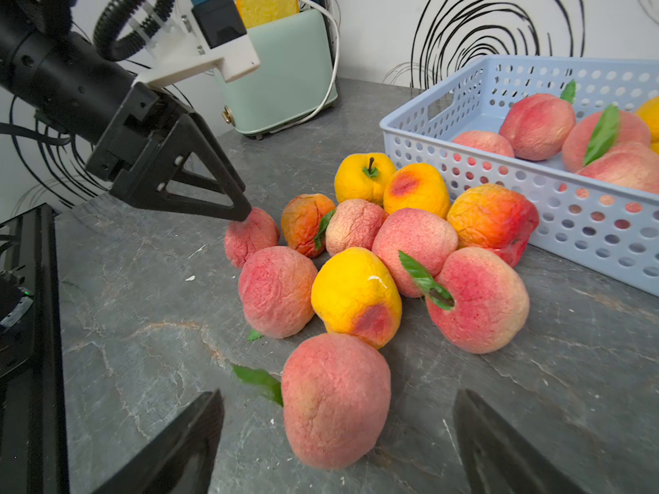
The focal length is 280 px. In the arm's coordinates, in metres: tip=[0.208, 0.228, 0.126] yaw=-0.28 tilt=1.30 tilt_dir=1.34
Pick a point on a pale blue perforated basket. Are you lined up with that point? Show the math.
Pale blue perforated basket: at (592, 213)
Spot straight below the gripper: (376, 479)
Error right in the picture ≈ 0.188 m
Error up in the picture ≈ 0.141 m
Picture right, in the arm's axes = (cos(yaw), sin(yaw)) = (cos(-0.28), sin(-0.28)) = (0.961, -0.276)
Picture up, in the arm's axes = (-sin(yaw), cos(yaw)) = (0.276, 0.961)
Move = error right * picture right + error up * picture up = 0.188 * (0.961, -0.276) + 0.141 * (0.276, 0.961) = (0.220, 0.084) m
New position = tip + move = (0.208, 0.228) + (0.220, 0.084) = (0.428, 0.312) m
Length of the move = sqrt(0.220^2 + 0.084^2) = 0.235 m
Lined up (within 0.02 m)? 0.235 >= 0.02, so no
